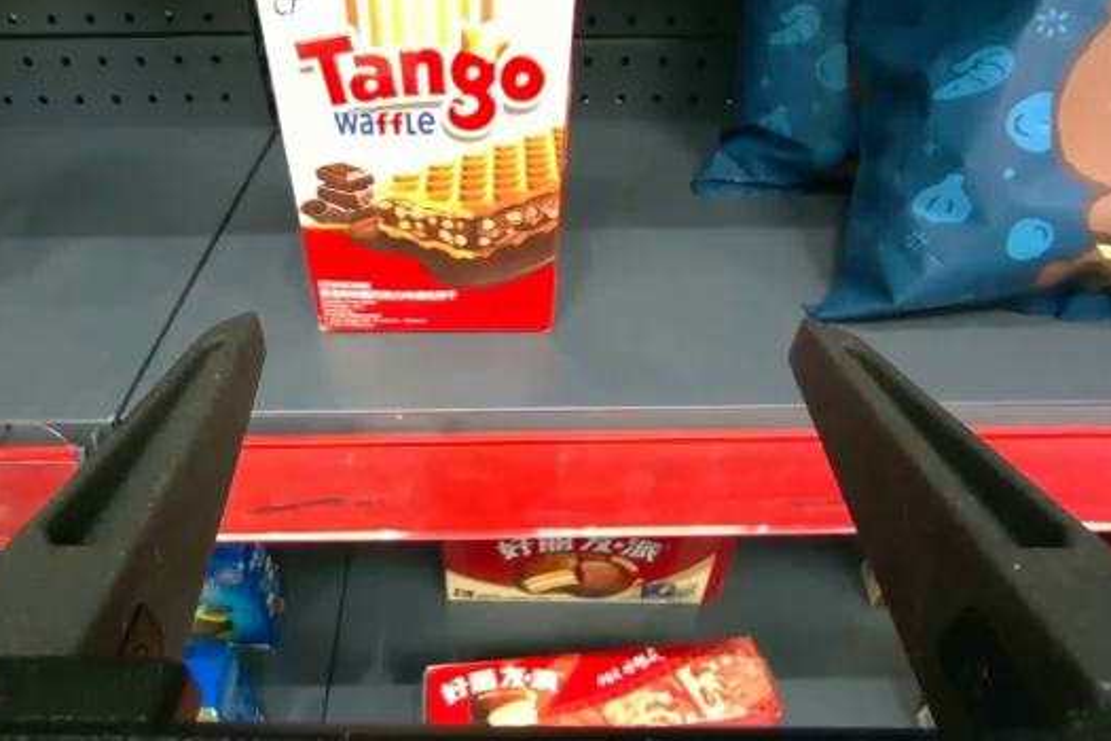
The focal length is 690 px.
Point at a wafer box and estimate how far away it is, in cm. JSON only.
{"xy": [422, 149], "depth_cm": 25.9}
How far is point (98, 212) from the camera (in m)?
0.388
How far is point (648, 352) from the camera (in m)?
0.293
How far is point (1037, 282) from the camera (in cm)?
27.9
